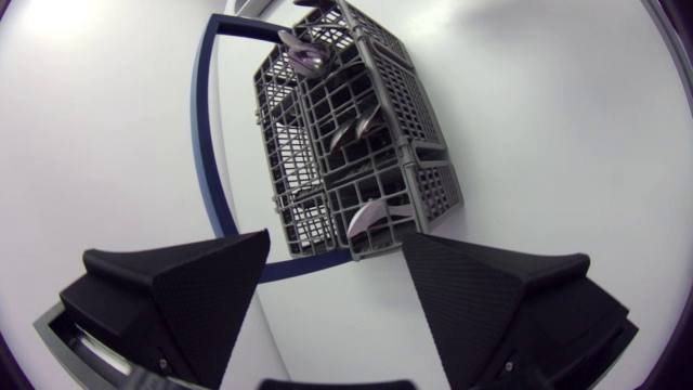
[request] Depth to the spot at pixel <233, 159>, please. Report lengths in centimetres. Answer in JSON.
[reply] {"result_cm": 58.4}
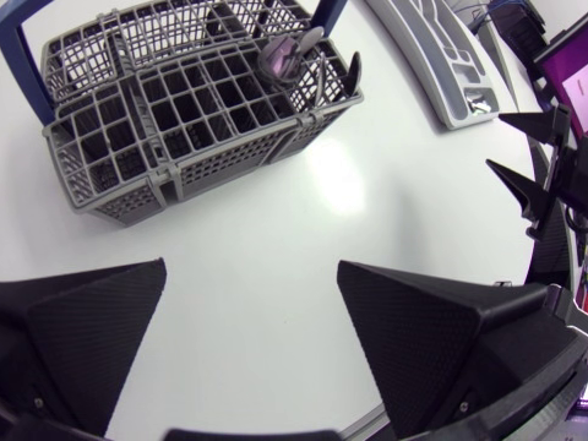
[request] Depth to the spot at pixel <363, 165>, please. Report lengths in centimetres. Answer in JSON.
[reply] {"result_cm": 33.5}
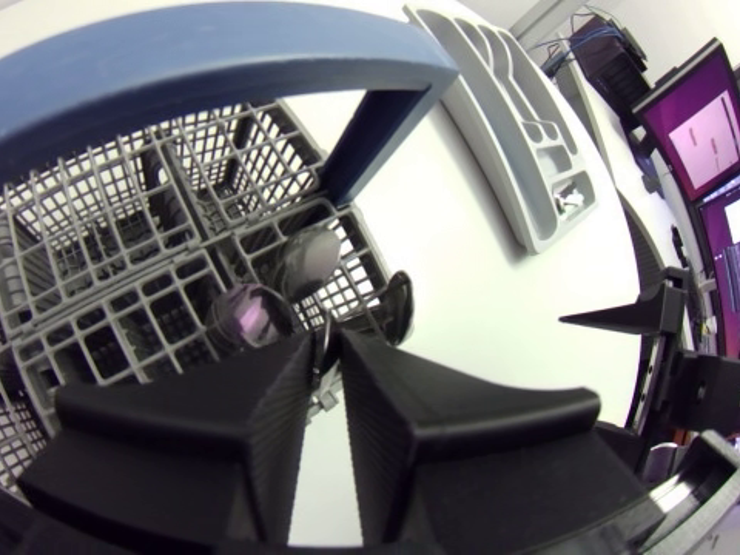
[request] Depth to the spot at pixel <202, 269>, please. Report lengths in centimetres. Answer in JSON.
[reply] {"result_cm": 12.0}
